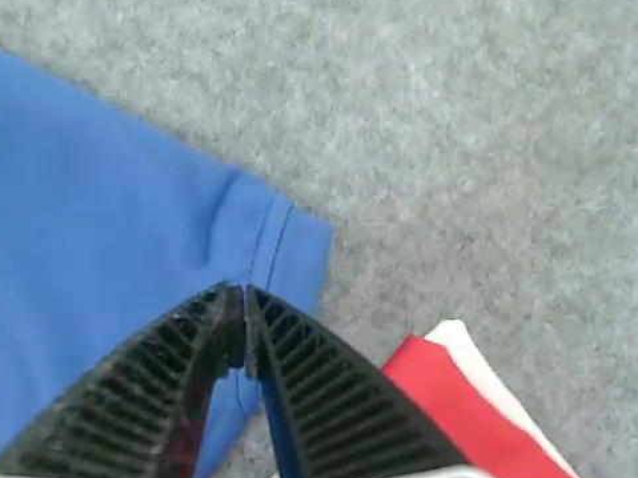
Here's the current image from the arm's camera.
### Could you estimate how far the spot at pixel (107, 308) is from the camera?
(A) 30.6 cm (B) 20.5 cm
(B)

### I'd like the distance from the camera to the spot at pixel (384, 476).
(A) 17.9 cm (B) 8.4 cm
(B)

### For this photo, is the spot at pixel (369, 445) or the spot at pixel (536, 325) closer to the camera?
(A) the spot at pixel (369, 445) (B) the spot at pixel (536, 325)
(A)

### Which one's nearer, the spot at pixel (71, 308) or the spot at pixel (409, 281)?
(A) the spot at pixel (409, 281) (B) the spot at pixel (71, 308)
(B)

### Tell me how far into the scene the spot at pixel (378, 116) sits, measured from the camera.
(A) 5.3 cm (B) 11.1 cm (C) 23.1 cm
(C)

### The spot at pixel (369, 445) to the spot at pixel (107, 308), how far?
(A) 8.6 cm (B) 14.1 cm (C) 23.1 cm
(B)

